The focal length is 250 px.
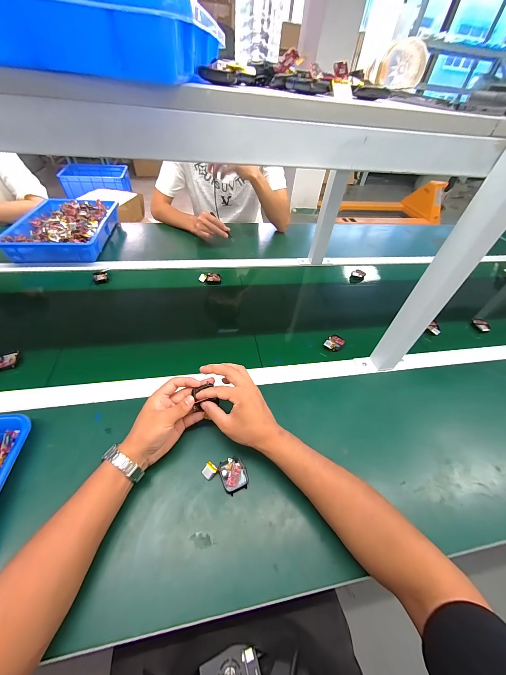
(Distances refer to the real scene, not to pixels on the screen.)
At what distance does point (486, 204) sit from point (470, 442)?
384mm

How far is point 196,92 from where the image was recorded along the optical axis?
22.1 centimetres

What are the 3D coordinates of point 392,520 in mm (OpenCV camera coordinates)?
(164, 215, 299)

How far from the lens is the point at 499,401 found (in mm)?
516

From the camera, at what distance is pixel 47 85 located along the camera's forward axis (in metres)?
0.206

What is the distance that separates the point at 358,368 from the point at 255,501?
33.4 centimetres

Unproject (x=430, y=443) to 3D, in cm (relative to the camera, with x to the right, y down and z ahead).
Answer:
(31.3, 18.6, 44.6)

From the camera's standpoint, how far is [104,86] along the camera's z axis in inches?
8.17

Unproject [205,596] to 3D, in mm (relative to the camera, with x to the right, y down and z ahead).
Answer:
(-56, 306, 300)

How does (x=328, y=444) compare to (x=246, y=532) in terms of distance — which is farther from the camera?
(x=328, y=444)

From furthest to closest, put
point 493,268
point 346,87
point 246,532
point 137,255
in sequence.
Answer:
1. point 493,268
2. point 137,255
3. point 246,532
4. point 346,87

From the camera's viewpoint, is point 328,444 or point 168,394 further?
point 328,444

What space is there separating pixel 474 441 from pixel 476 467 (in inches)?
1.76

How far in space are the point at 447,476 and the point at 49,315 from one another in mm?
1572

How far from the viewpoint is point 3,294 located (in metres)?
1.053

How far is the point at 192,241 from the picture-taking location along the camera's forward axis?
916 mm

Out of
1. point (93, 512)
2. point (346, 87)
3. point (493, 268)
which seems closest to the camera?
point (346, 87)

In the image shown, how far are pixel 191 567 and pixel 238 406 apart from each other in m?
0.201

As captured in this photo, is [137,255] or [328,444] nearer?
[328,444]

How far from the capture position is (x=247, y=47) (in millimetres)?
386

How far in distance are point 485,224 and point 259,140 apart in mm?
304

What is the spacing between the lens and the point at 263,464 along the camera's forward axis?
1.313 feet

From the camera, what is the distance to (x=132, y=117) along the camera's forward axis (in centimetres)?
22.4
